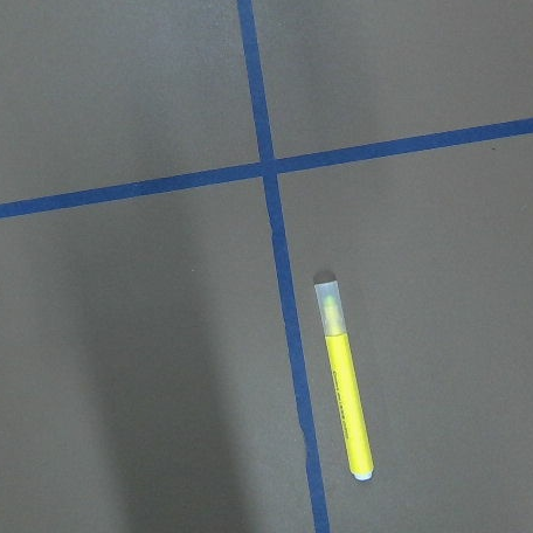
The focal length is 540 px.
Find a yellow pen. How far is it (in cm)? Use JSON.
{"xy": [330, 299], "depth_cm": 36.6}
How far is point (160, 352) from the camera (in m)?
0.38
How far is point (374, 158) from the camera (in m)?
0.37
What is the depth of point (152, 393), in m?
0.38
